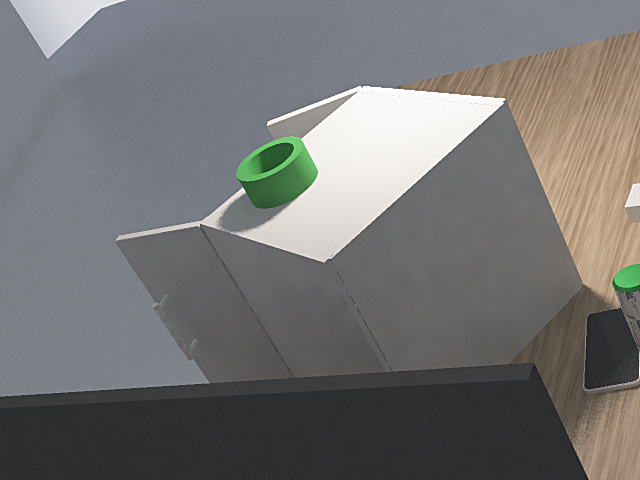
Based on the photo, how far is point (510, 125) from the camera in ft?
4.83

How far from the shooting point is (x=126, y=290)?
3.94 m

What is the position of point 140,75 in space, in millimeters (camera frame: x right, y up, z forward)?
(-974, 892, 5951)

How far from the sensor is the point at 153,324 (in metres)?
3.65

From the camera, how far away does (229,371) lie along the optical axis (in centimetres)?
176.6

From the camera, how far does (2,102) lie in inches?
227.56

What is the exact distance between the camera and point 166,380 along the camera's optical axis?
3.34 m

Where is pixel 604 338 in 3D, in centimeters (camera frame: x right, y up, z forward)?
(38.6, -13.4, 149.0)

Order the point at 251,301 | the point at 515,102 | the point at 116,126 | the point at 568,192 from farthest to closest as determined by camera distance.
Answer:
1. the point at 116,126
2. the point at 515,102
3. the point at 568,192
4. the point at 251,301

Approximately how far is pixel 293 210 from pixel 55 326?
2.68m

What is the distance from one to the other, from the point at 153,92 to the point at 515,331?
431.7 cm

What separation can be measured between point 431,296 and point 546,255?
21.7 centimetres

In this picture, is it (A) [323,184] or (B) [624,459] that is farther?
(A) [323,184]

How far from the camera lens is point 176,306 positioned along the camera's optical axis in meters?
1.71

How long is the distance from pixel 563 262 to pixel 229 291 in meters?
0.49

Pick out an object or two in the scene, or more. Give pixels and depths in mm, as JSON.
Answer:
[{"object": "phone", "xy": [609, 353], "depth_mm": 1462}]

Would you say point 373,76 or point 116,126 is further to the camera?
point 116,126

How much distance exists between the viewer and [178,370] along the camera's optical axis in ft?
11.00
